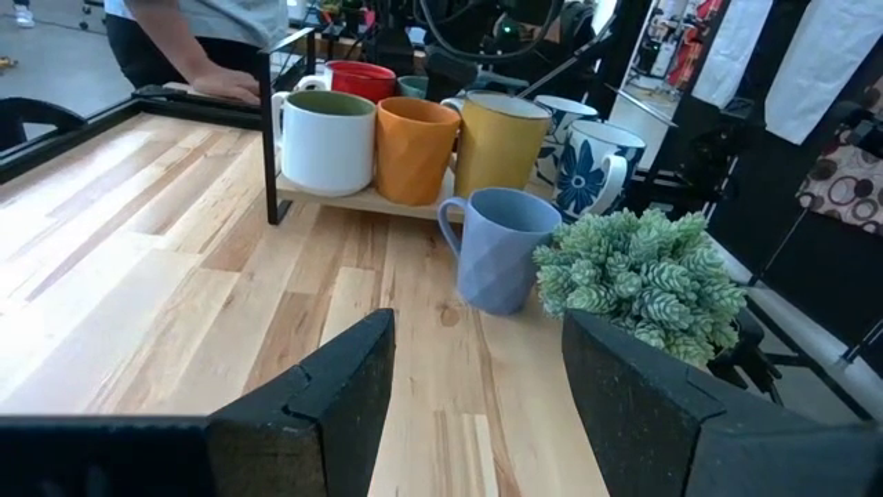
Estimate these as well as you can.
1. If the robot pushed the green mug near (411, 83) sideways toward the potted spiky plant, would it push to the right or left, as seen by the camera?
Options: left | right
right
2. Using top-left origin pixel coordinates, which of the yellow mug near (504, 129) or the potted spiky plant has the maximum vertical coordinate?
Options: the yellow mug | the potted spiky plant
the potted spiky plant
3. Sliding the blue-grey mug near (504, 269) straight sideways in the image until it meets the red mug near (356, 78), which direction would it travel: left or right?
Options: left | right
left
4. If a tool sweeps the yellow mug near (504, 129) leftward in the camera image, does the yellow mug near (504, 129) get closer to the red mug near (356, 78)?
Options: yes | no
yes
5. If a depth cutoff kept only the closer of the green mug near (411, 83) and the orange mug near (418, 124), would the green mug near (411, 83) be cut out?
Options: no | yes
yes
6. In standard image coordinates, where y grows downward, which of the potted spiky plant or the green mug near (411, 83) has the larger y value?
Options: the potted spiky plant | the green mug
the potted spiky plant
